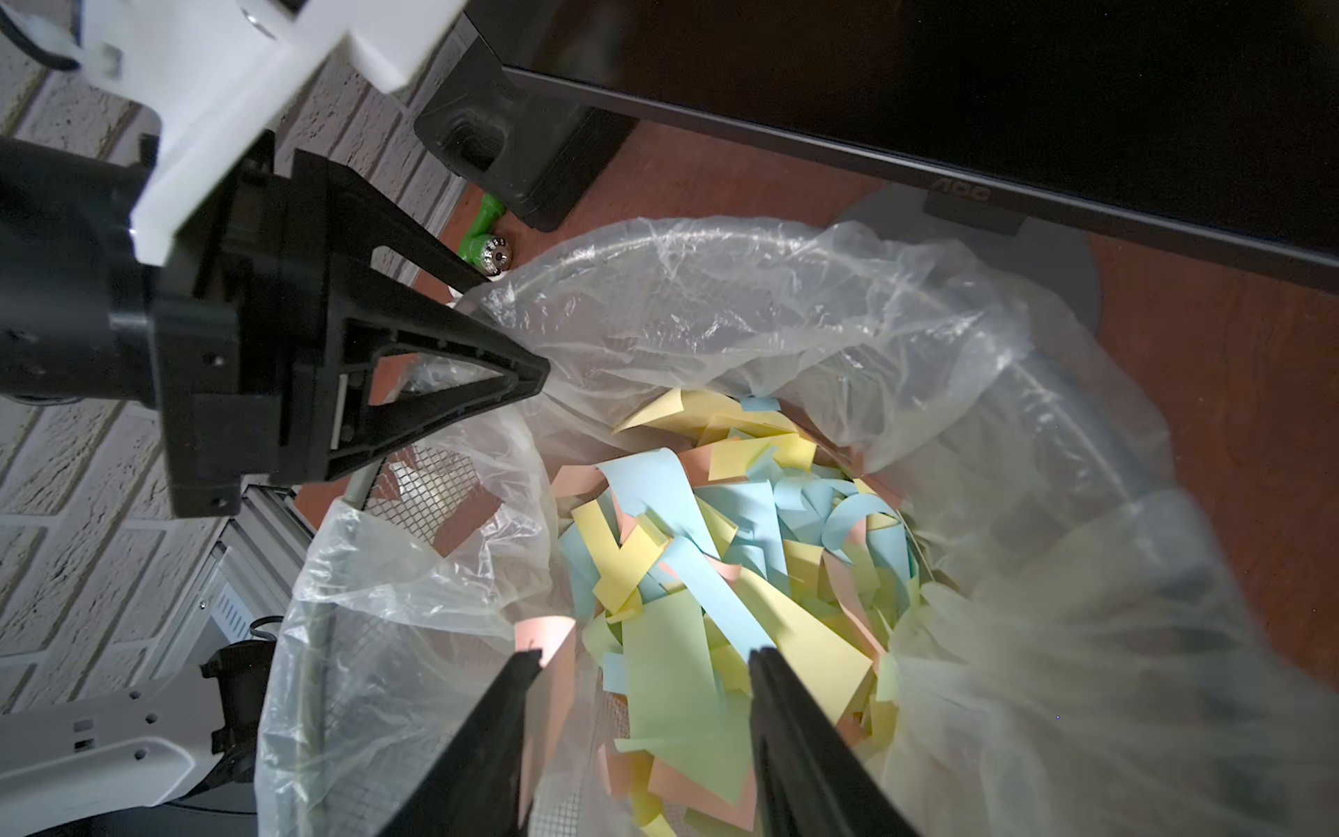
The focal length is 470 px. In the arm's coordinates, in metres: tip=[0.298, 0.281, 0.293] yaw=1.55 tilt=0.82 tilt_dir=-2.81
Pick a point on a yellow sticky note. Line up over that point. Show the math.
Yellow sticky note: pixel (830, 667)
Where the gripper would land: (754, 615)
Offset right in the image ≈ 0.032 m
Offset up in the image ≈ -0.020 m
Image right, in the arm's axes = (cos(yaw), sin(yaw)) = (cos(1.55), sin(1.55)) = (0.021, 1.000)
Image up, in the arm's axes = (-sin(yaw), cos(yaw)) = (-1.000, 0.021)
Move = offset right × image right + offset up × image up = 0.032 × (0.021, 1.000) + (-0.020) × (-1.000, 0.021) = (0.021, 0.032) m
Goal = tip + move = (0.298, 0.281) + (0.021, 0.032) = (0.319, 0.313) m
Length of the move = √(0.021² + 0.032²) = 0.038 m
Lined up already (within 0.02 m)? 0.038 ≥ 0.02, so no
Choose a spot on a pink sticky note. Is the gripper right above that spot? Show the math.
Pink sticky note: pixel (671, 786)
Where the gripper would land: (754, 615)
Offset right in the image ≈ -0.042 m
Offset up in the image ≈ -0.073 m
Image right, in the arm's axes = (cos(yaw), sin(yaw)) = (cos(1.55), sin(1.55)) = (0.021, 1.000)
Image up, in the arm's axes = (-sin(yaw), cos(yaw)) = (-1.000, 0.021)
Move = offset right × image right + offset up × image up = -0.042 × (0.021, 1.000) + (-0.073) × (-1.000, 0.021) = (0.072, -0.044) m
Goal = tip + move = (0.298, 0.281) + (0.072, -0.044) = (0.370, 0.237) m
Length of the move = √(0.072² + (-0.044)²) = 0.084 m
Lined up (within 0.02 m)? 0.084 ≥ 0.02, so no
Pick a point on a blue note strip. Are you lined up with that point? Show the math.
Blue note strip: pixel (704, 582)
Where the gripper would land: (754, 615)
Offset right in the image ≈ -0.023 m
Offset up in the image ≈ 0.014 m
Image right, in the arm's axes = (cos(yaw), sin(yaw)) = (cos(1.55), sin(1.55)) = (0.021, 1.000)
Image up, in the arm's axes = (-sin(yaw), cos(yaw)) = (-1.000, 0.021)
Move = offset right × image right + offset up × image up = -0.023 × (0.021, 1.000) + 0.014 × (-1.000, 0.021) = (-0.014, -0.023) m
Goal = tip + move = (0.298, 0.281) + (-0.014, -0.023) = (0.284, 0.258) m
Length of the move = √((-0.014)² + (-0.023)²) = 0.027 m
Lined up (within 0.02 m)? 0.027 ≥ 0.02, so no
